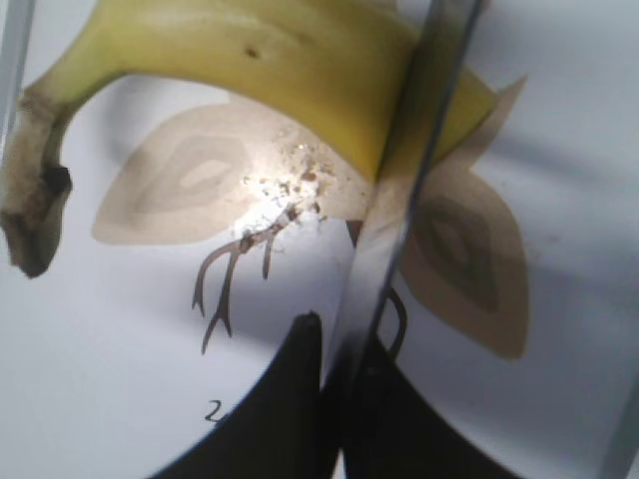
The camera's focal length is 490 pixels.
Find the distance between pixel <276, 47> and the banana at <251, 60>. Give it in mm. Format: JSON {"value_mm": 7}
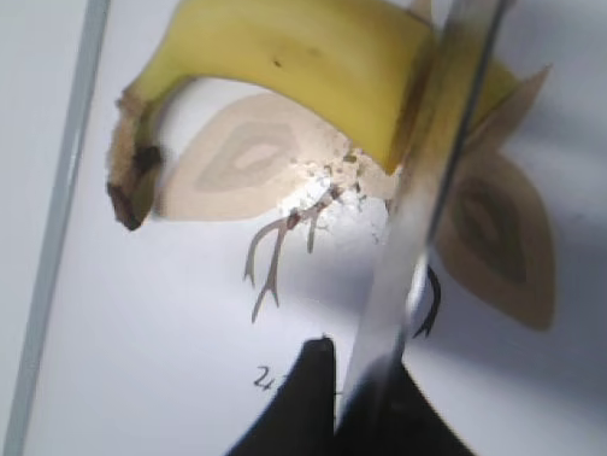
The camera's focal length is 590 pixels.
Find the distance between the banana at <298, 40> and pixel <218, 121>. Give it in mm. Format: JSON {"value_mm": 50}
